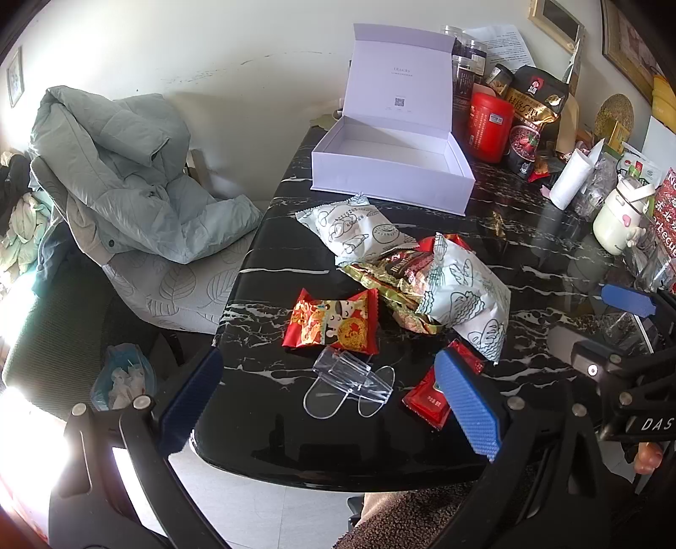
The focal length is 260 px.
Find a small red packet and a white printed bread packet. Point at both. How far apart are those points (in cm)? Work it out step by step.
Small red packet: pixel (346, 324), depth ≈ 19.4 cm
White printed bread packet: pixel (465, 298), depth ≈ 16.8 cm
Offset across the image ≈ 8.8 cm
Depth offset = 19.4 - 16.8 = 2.6 cm
Straight-line distance = sqrt(offset across the image^2 + depth offset^2) = sqrt(8.8^2 + 2.6^2) = 9.2 cm
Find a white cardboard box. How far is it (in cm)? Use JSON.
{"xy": [393, 147], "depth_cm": 47.3}
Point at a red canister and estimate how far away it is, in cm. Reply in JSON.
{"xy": [491, 115], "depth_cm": 39.1}
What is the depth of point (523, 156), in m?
0.42
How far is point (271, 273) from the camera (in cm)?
25.9
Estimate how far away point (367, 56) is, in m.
0.42
